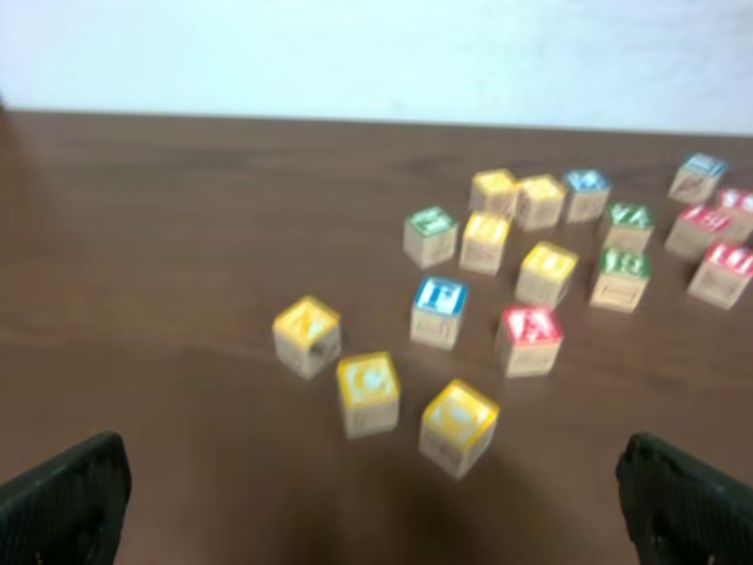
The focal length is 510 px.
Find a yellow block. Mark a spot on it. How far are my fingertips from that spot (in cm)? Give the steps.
Where the fingertips would meet: at (364, 463), depth: about 9.5 cm
Yellow block: at (461, 413), depth: about 26.4 cm
Ahead = object depth - fingertip depth = 26.4 - 9.5 = 16.9 cm
Right of the fingertips: about 4.9 cm
Down from the fingertips: about 3.4 cm
Straight-line distance = sqrt(ahead^2 + right^2 + down^2) = sqrt(16.9^2 + 4.9^2 + 3.4^2) = 17.9 cm
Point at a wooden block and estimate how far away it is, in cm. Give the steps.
Location: (367, 374)
Edge pixels: (364, 354), (375, 432)
Apparent size = sqrt((375 - 364)^2 + (432 - 354)^2) = 79 px
Actual size: about 4.4 cm
Distance = focal length * actual size / apparent size = 510 * 4.4 / 79 = 28.4 cm
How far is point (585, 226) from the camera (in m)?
0.429
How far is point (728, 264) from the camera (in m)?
0.347
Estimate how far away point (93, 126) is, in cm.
58.5
